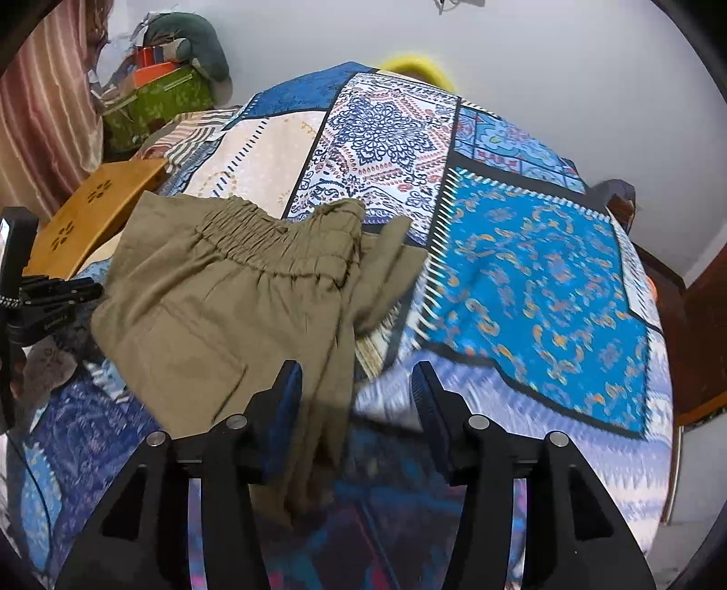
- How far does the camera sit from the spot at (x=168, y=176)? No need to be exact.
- 46 cm from the camera.
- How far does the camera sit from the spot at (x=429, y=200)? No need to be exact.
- 27 cm from the camera.
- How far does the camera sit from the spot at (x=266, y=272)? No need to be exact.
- 17 cm from the camera.
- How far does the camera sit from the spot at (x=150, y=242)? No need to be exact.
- 21 cm from the camera.
